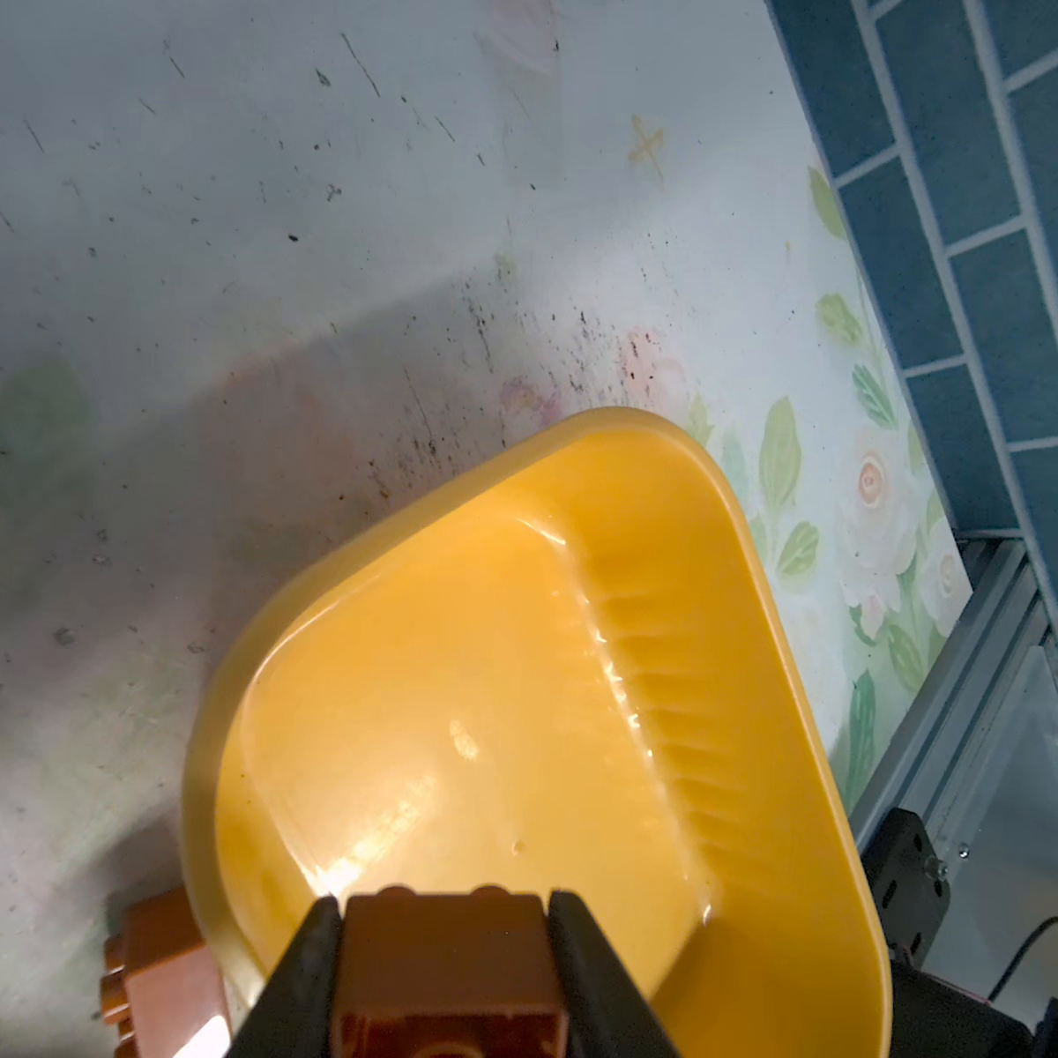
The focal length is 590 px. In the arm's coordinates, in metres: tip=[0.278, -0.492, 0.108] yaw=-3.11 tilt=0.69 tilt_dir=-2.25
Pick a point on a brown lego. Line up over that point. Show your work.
Brown lego: at (444, 964)
Where the gripper would land: (440, 917)
Gap right in the picture ≈ -0.009 m
Gap up in the picture ≈ 0.003 m
Picture right, in the arm's axes = (cos(yaw), sin(yaw)) = (cos(-3.11), sin(-3.11)) = (-1.000, -0.032)
Picture up, in the arm's axes = (-sin(yaw), cos(yaw)) = (0.032, -1.000)
Move = gap right × picture right + gap up × picture up = -0.009 × (-1.000, -0.032) + 0.003 × (0.032, -1.000) = (0.009, -0.003) m
Goal = tip + move = (0.278, -0.492) + (0.009, -0.003) = (0.287, -0.495) m
Length of the move = √(0.009² + (-0.003)²) = 0.009 m
Already lined up (within 0.02 m)? 0.009 < 0.02, so yes
